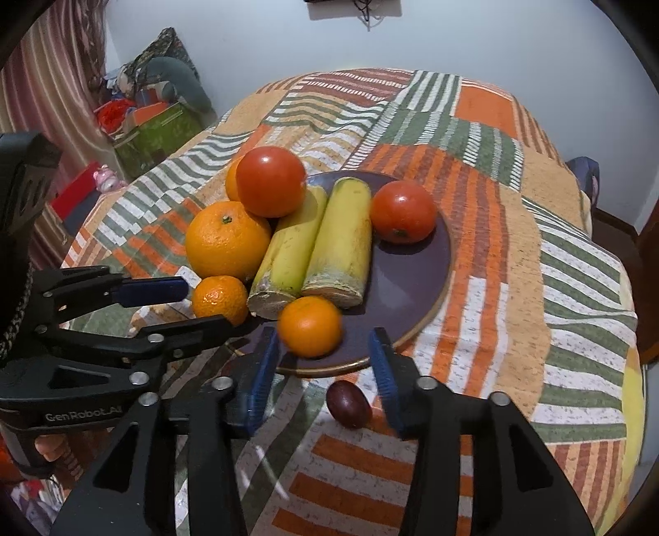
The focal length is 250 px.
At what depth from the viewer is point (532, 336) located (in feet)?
0.363

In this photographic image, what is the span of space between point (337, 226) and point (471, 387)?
0.428ft

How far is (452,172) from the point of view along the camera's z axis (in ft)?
0.827

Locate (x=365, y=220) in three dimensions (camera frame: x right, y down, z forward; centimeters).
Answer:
(2.9, -3.6, 17.0)

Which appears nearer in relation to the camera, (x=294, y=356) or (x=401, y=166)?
(x=294, y=356)

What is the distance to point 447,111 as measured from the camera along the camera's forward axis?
313 millimetres

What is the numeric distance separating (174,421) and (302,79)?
55.3 centimetres

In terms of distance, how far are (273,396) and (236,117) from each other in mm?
488

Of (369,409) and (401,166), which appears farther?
(401,166)

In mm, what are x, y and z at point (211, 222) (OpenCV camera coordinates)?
(-78, -36, 164)

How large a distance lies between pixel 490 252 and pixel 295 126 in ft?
1.054

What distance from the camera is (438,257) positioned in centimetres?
15.5

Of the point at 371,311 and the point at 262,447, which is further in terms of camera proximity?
the point at 371,311

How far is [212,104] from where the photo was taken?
1.212 m

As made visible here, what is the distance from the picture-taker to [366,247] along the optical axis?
0.161 m

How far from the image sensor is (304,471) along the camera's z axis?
0.097 meters

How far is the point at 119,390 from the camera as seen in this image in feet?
0.193
